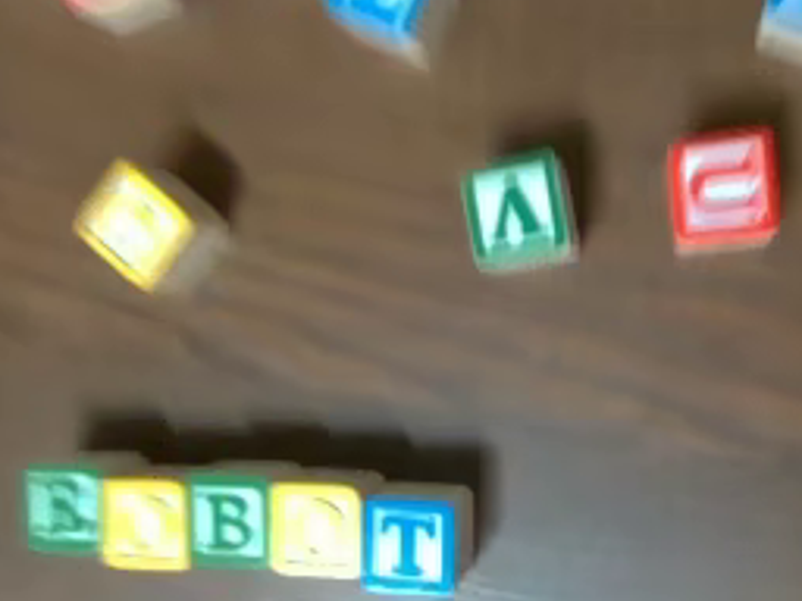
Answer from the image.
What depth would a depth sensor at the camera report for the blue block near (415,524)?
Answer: 32.3 centimetres
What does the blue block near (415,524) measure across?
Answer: 3.3 centimetres
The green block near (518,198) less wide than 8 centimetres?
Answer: yes
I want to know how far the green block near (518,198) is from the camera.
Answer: 31.1 centimetres
